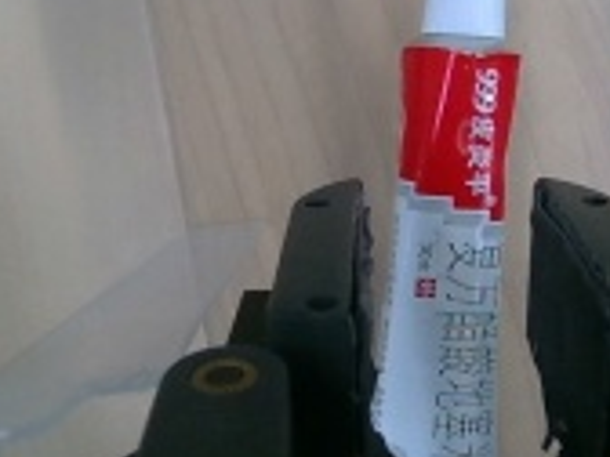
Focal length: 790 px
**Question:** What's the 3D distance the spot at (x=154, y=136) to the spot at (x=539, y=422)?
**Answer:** 99 millimeters

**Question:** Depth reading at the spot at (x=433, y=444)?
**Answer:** 137 millimeters

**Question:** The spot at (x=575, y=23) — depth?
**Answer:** 151 millimeters

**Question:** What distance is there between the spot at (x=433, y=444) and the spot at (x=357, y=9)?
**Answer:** 83 millimeters

